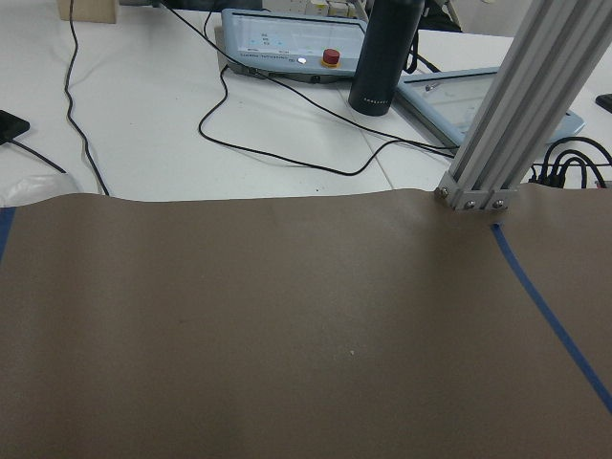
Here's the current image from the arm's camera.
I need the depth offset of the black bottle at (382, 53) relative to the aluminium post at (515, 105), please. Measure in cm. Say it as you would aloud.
Thirty-two centimetres
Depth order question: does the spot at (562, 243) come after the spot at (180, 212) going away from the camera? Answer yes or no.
Yes
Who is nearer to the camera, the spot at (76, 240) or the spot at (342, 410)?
The spot at (342, 410)
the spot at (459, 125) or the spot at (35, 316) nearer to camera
The spot at (35, 316)
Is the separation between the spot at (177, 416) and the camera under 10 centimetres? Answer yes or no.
No
